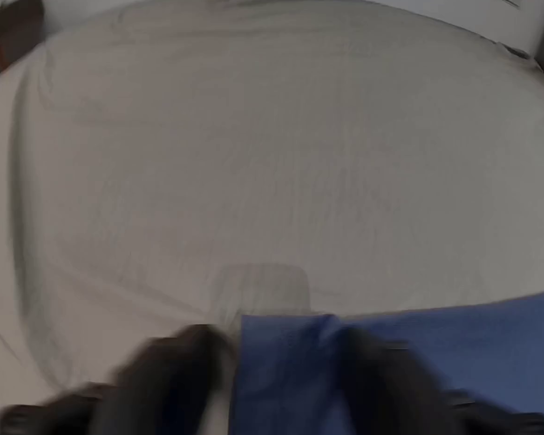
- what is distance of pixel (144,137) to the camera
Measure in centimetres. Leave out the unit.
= 20
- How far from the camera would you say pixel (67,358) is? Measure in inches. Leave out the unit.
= 4
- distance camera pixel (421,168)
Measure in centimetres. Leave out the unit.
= 18
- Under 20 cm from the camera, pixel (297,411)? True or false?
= True.
